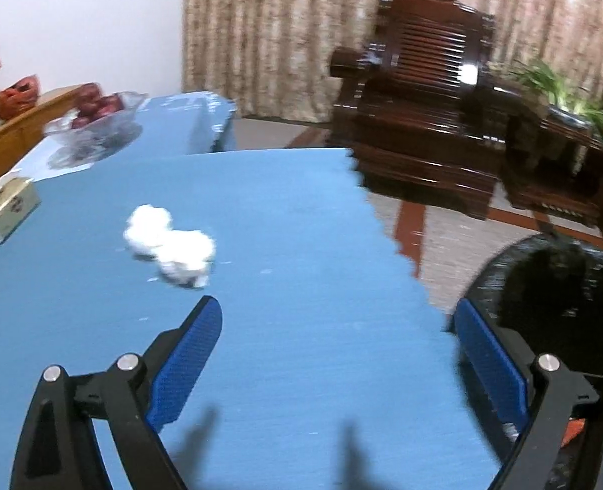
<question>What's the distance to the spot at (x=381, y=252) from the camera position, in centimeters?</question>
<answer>33.3</answer>
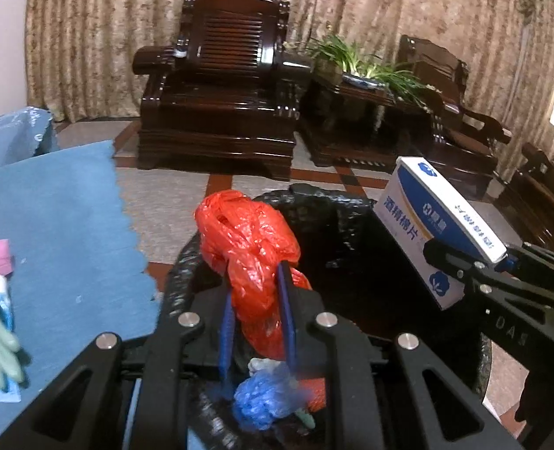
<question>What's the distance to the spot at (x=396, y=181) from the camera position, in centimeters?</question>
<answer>18.7</answer>
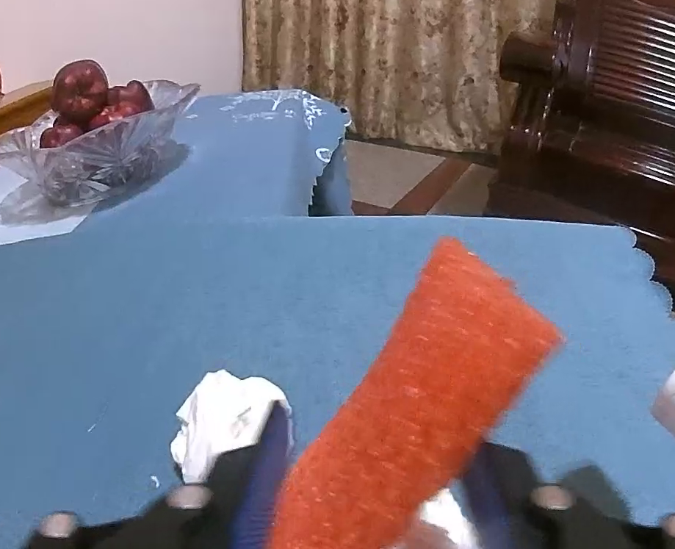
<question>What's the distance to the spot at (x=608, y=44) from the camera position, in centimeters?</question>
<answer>125.5</answer>
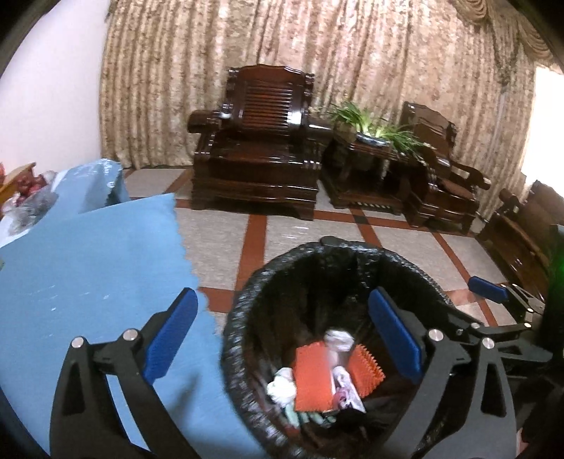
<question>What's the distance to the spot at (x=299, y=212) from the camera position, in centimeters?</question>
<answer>136.5</answer>
